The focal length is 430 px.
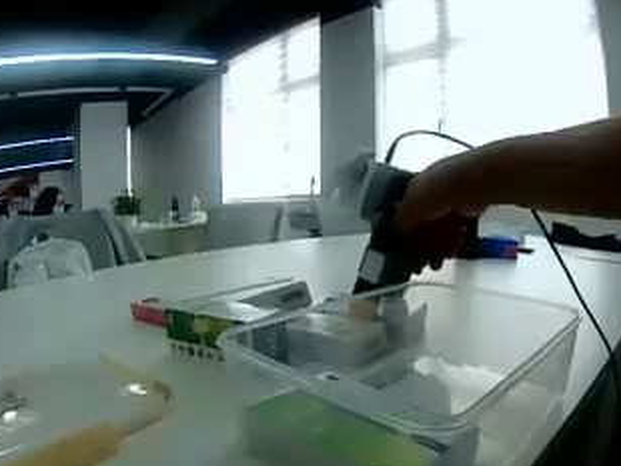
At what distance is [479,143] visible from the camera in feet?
8.471

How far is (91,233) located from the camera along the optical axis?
130.7 cm

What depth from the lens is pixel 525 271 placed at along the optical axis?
0.871 meters

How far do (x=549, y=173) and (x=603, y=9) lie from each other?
2.485 metres

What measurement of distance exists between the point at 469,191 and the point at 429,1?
9.849ft

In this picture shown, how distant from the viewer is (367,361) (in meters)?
0.352

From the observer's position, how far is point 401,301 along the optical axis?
378mm

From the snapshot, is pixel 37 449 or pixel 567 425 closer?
pixel 37 449

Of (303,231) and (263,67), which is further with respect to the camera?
(263,67)

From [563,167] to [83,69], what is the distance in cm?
537.3

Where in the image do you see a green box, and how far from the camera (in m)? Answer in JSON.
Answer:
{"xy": [345, 441], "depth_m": 0.183}

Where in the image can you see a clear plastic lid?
(13,433)

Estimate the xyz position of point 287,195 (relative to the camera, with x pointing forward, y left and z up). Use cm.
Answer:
(406.1, 22.2, 36.7)

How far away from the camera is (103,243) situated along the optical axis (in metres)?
1.313

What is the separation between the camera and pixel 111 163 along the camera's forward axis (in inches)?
220.41

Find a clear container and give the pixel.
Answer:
(505, 373)

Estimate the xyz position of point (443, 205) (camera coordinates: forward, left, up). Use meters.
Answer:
(0.390, -0.125, 0.029)

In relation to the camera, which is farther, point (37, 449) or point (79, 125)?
point (79, 125)

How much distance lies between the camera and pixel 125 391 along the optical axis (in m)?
0.301

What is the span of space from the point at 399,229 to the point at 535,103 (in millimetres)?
2377
